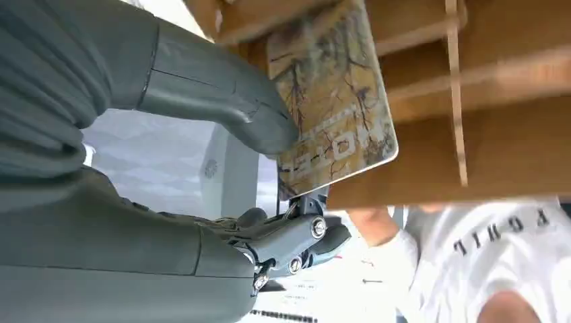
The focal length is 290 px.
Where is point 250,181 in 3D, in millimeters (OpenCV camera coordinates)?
(-159, 79, 1300)

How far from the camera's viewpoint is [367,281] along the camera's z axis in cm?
445.3

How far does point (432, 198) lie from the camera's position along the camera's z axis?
0.19 m

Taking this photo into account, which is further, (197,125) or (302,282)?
(302,282)

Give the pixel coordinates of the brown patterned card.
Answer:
(332, 101)

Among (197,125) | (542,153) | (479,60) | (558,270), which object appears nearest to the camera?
(479,60)

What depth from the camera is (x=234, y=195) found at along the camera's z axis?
1226 mm

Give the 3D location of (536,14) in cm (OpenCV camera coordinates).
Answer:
(10.7, -6.4, 12.3)

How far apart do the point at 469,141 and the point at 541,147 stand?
0.04 m

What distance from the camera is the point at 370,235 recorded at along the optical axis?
642 mm

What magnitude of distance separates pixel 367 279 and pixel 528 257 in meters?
4.24

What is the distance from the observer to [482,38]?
5.15 inches

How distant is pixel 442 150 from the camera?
19.4 cm

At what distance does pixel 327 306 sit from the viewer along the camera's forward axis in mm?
3845

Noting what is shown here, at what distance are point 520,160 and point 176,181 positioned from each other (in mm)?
3146

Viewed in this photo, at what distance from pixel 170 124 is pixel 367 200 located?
1881 mm

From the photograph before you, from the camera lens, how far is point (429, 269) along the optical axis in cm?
65.9

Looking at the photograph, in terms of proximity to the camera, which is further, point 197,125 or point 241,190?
point 197,125
